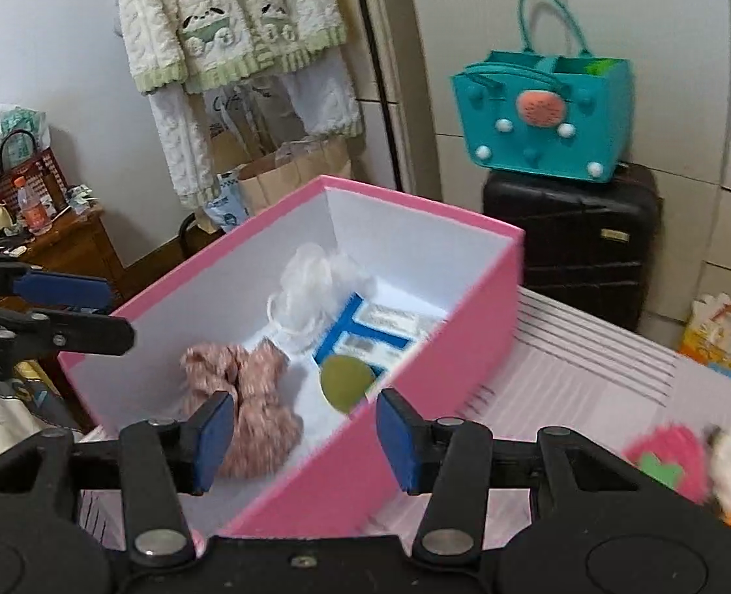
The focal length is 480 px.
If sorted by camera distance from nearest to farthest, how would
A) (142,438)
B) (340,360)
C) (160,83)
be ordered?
1. (142,438)
2. (340,360)
3. (160,83)

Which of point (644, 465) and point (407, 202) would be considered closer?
point (644, 465)

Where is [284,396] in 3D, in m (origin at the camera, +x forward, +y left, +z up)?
(0.386, 0.065, -0.081)

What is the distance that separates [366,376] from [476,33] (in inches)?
34.53

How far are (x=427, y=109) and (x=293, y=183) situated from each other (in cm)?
42.2

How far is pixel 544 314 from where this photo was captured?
417 mm

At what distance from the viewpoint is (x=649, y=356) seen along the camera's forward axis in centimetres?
35.8

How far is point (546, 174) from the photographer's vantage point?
2.773 feet

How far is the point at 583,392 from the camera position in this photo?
1.138ft

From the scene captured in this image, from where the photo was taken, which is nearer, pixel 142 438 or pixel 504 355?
pixel 142 438

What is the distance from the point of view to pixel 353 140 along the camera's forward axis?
1.420m

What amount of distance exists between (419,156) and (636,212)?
0.729m

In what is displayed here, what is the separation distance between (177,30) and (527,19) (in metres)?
0.757

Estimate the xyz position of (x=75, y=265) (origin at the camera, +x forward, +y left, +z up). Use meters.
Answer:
(1.163, 0.793, 0.087)

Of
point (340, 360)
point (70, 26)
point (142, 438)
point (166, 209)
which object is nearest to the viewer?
point (142, 438)

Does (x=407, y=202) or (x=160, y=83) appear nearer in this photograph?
(x=407, y=202)

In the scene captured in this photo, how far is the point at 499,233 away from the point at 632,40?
0.724 metres

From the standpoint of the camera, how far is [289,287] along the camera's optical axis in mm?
419

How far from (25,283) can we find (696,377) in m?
0.485

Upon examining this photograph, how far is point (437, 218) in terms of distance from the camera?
0.378 metres

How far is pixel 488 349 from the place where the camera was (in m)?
0.347

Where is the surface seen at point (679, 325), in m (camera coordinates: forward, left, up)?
(1.034, -0.794, -0.072)

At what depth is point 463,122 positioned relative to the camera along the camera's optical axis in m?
0.884
